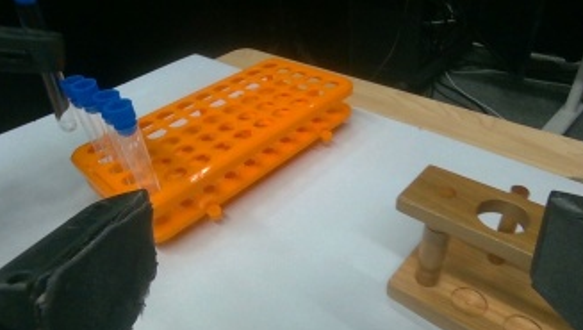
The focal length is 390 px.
Depth estimate for the spot at pixel (466, 75), please. A rough figure will do. Answer in a sentence. -> I'd say 1868 millimetres.
Say which is more distant from the camera: the spot at pixel (519, 82) or the spot at pixel (582, 181). Answer in a sentence. -> The spot at pixel (519, 82) is deeper.
Could you check if the spot at pixel (339, 229) is closer to the camera than 660 millimetres? Reply YES or NO. -> YES
